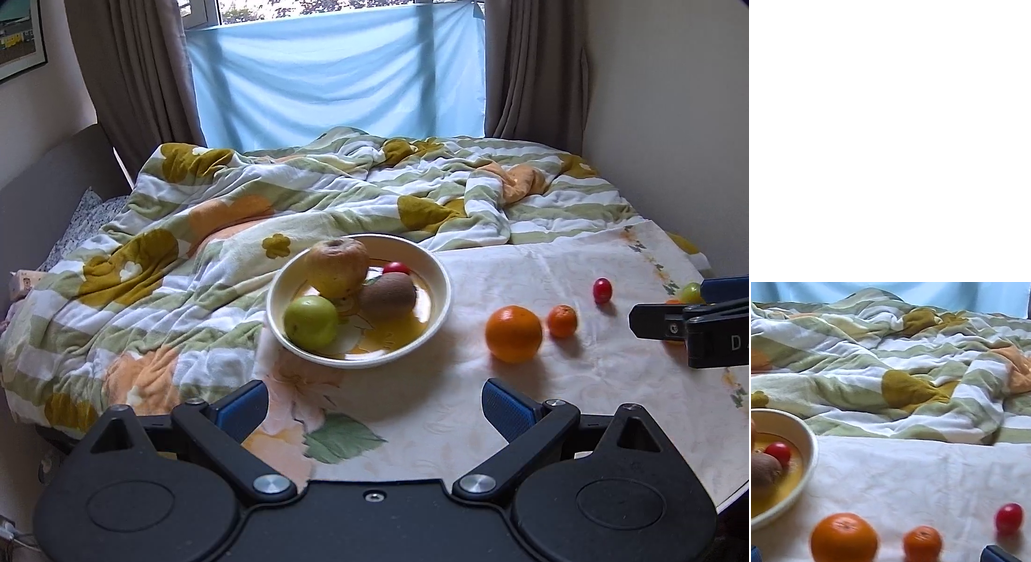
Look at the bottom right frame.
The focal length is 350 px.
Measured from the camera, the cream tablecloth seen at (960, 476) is fifteen inches away.
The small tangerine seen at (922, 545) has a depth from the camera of eleven inches.
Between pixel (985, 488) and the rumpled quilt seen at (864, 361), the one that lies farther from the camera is the rumpled quilt seen at (864, 361).
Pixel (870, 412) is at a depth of thirty-one inches.
